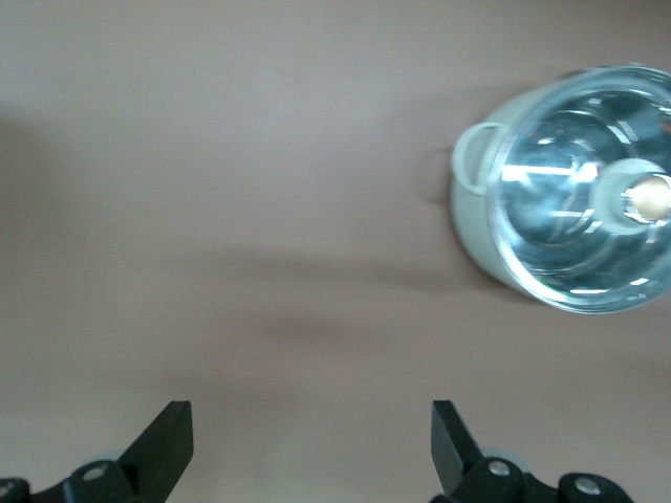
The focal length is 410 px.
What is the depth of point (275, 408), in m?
0.576
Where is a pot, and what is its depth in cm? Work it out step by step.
Pixel: (493, 246)
Opposite edges: (560, 80), (560, 308)
Size in pixels = 308 - 80 = 228 px
Actual size ≈ 22.4 cm
Distance = focal length * actual size / size in pixels = 410 * 22.4 / 228 = 40.3 cm
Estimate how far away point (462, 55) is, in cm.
49.5
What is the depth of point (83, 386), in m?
0.563
